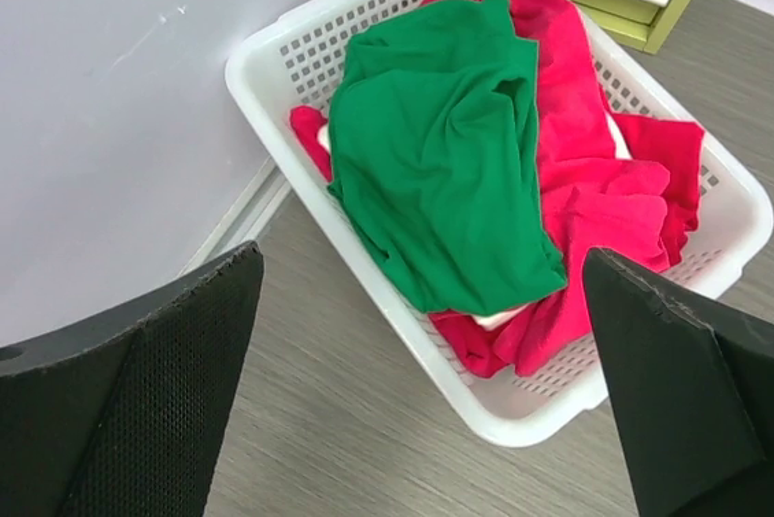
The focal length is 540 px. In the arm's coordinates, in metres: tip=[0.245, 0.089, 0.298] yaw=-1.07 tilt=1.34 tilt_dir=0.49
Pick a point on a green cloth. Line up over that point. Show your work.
Green cloth: at (433, 119)
Where the gripper would land: (415, 362)
Error right in the picture ≈ 0.010 m
Error up in the picture ≈ 0.155 m
Picture right, in the arm's axes = (cos(yaw), sin(yaw)) = (cos(-1.07), sin(-1.07)) = (0.480, -0.877)
Picture up, in the arm's axes = (-sin(yaw), cos(yaw)) = (0.877, 0.480)
Move = error right × picture right + error up × picture up = 0.010 × (0.480, -0.877) + 0.155 × (0.877, 0.480) = (0.141, 0.066) m
Goal = tip + move = (0.245, 0.089) + (0.141, 0.066) = (0.386, 0.155) m
Distance to move = √(0.141² + 0.066²) = 0.156 m
Lined up before the move (within 0.02 m)? 0.156 ≥ 0.02, so no
